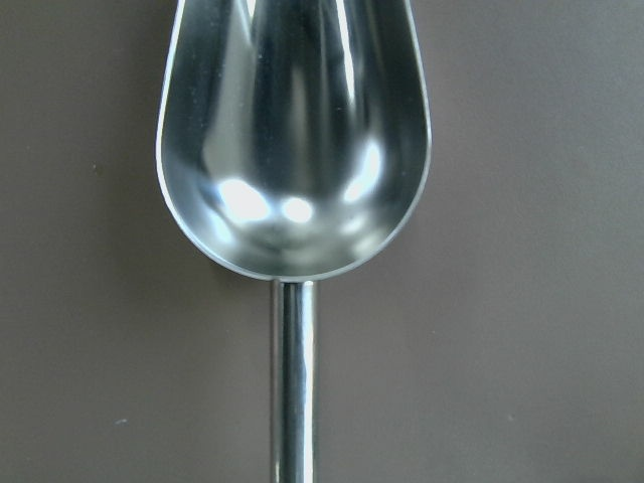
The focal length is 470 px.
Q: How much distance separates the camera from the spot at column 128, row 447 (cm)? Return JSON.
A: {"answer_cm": 24.1}
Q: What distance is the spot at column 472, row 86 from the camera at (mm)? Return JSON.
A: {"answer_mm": 194}
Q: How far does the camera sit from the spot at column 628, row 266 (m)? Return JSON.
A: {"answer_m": 0.203}
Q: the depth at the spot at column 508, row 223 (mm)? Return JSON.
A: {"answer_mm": 204}
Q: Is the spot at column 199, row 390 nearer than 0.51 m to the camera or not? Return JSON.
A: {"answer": true}
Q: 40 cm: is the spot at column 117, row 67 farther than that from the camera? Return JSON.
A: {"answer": false}
